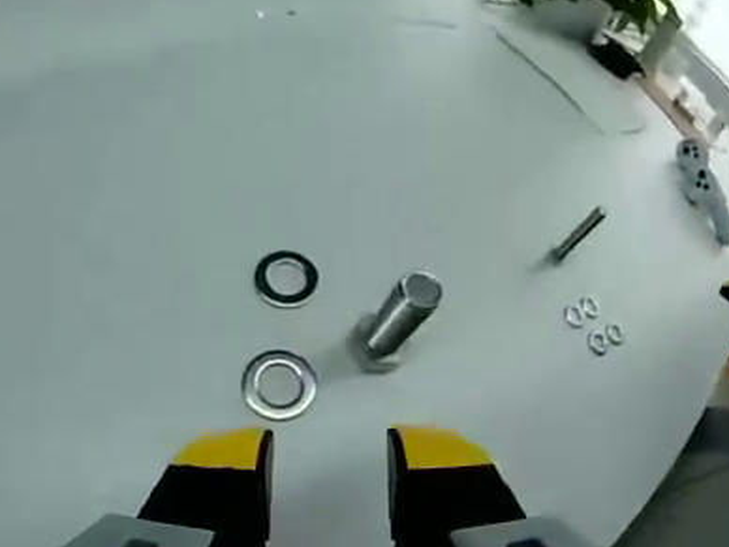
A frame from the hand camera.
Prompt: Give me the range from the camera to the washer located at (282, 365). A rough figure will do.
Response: 8 inches, roughly.

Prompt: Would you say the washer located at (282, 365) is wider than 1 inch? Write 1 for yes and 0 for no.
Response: 1

